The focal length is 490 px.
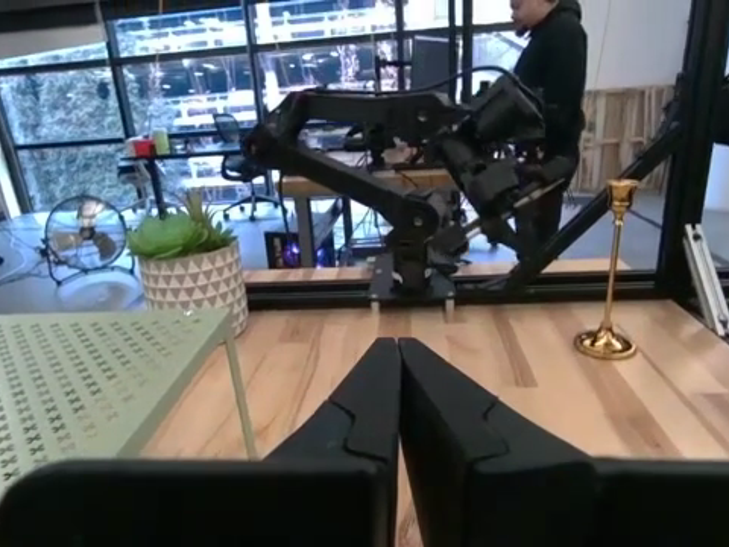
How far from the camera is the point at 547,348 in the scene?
1.939 feet

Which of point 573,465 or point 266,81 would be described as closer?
point 573,465

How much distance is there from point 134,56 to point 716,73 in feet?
16.074

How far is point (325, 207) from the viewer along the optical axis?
109.12 inches

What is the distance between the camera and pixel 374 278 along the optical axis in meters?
0.783

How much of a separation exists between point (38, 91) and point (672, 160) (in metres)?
5.423

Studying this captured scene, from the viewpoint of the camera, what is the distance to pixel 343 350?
0.625m

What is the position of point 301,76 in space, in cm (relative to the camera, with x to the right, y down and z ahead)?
(-57.0, -177.1, 442.8)

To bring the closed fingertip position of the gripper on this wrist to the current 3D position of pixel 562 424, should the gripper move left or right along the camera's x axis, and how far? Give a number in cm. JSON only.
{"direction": "right", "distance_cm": 17.6}

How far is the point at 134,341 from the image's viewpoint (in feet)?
1.086

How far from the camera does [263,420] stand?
494 mm

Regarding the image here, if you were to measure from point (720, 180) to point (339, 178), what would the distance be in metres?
4.091

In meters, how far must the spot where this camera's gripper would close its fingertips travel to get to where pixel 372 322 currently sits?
0.586

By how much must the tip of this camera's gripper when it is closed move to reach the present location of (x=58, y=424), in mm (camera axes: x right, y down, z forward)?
(-163, 57, 134)

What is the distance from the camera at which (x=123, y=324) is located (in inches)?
14.05

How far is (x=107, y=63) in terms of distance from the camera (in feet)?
14.568

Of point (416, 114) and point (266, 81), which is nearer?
point (416, 114)

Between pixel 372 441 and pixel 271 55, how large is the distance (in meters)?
4.828

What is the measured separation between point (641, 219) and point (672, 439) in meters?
3.706

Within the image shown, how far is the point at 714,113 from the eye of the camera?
0.611m

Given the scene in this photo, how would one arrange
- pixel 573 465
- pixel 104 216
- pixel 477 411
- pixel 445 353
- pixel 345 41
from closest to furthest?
1. pixel 573 465
2. pixel 477 411
3. pixel 445 353
4. pixel 104 216
5. pixel 345 41

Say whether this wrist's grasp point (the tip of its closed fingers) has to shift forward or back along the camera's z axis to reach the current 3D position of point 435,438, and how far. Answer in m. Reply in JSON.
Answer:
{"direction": "back", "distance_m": 0.036}

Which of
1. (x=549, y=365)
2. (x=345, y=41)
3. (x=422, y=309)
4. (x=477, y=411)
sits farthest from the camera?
(x=345, y=41)

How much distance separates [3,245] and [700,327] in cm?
505.4

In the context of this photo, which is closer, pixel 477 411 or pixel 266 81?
pixel 477 411

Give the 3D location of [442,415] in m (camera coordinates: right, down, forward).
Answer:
(0.011, 0.020, 0.071)

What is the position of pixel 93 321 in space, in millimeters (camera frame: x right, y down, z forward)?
(-206, 36, 367)
